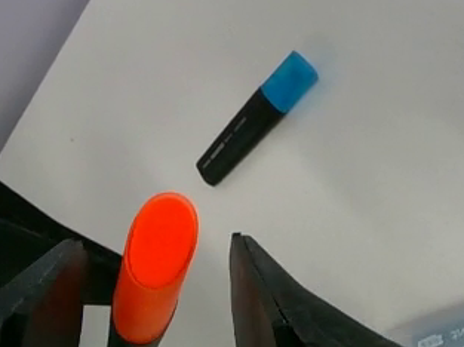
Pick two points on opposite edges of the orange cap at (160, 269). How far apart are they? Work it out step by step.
Real size ~ 1.5 cm
Edge pixels: (123, 259), (184, 276)
Size in pixels = sqrt((184 - 123)**2 + (276 - 259)**2) = 63 px
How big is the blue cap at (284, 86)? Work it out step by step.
Real size ~ 3.4 cm
Edge pixels: (270, 103), (307, 63)
Size in pixels = sqrt((307 - 270)**2 + (103 - 63)**2) = 54 px
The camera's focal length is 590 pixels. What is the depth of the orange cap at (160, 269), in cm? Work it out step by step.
Distance = focal length * real size / size in pixels = 590 * 1.5 / 63 = 14.0 cm
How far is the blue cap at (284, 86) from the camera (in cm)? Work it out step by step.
Distance = focal length * real size / size in pixels = 590 * 3.4 / 54 = 37.1 cm
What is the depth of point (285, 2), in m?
0.406
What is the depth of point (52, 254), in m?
0.131
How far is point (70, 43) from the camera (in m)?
0.600
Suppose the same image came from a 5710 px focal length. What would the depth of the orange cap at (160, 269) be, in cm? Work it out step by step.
Distance = focal length * real size / size in pixels = 5710 * 1.5 / 63 = 136.0 cm
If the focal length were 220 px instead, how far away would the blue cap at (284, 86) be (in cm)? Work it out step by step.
Distance = focal length * real size / size in pixels = 220 * 3.4 / 54 = 13.9 cm
